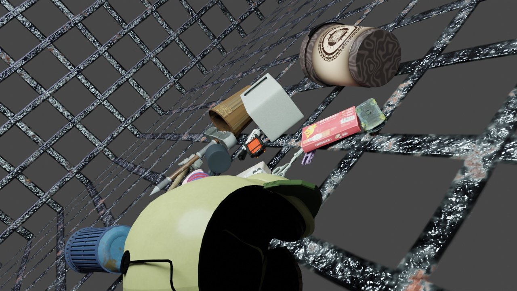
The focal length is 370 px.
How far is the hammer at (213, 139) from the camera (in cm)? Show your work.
Opposite edges: (150, 193), (236, 141)
Actual size across the line of sight ≈ 32.8 cm
Size in the image = √((236 - 150)² + (193 - 141)²) = 100 px
Depth = focal length · actual size / size in the image = 370 · 32.8 / 100 = 121.4 cm
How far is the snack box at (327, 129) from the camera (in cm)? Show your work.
Opposite edges: (301, 141), (357, 118)
Actual size across the line of sight ≈ 13.8 cm
Size in the image = √((357 - 301)² + (141 - 118)²) = 61 px
Depth = focal length · actual size / size in the image = 370 · 13.8 / 61 = 83.7 cm
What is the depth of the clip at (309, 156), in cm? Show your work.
Opposite edges: (316, 149), (302, 164)
Actual size across the line of sight ≈ 4.6 cm
Size in the image = √((316 - 302)² + (164 - 149)²) = 21 px
Depth = focal length · actual size / size in the image = 370 · 4.6 / 21 = 81.0 cm
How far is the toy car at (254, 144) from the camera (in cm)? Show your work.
Opposite edges: (247, 153), (261, 139)
Actual size across the line of sight ≈ 5.6 cm
Size in the image = √((261 - 247)² + (153 - 139)²) = 20 px
Depth = focal length · actual size / size in the image = 370 · 5.6 / 20 = 103.6 cm
